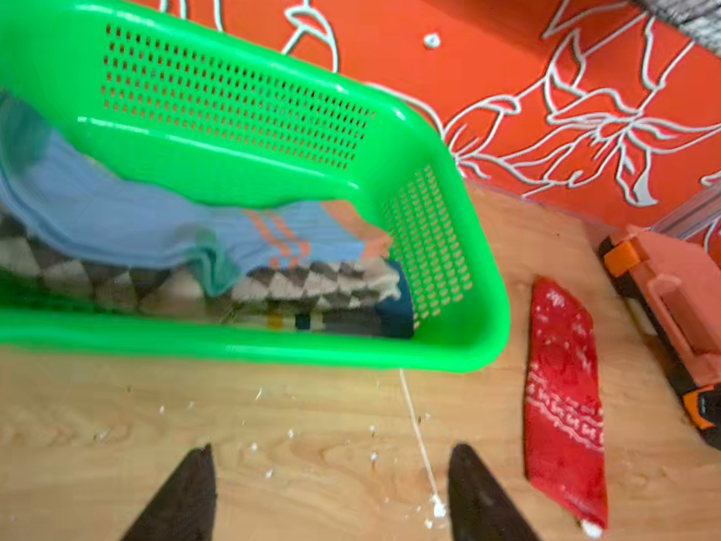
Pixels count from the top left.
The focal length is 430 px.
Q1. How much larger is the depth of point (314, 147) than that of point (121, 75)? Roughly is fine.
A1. roughly 10 cm

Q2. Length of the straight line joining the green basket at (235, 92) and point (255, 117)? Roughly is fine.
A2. roughly 3 cm

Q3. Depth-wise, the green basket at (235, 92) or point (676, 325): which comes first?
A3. the green basket at (235, 92)

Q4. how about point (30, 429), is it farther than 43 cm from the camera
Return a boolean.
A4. false

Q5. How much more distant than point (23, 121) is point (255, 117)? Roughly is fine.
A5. roughly 16 cm

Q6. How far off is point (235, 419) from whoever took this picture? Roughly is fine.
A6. roughly 29 cm

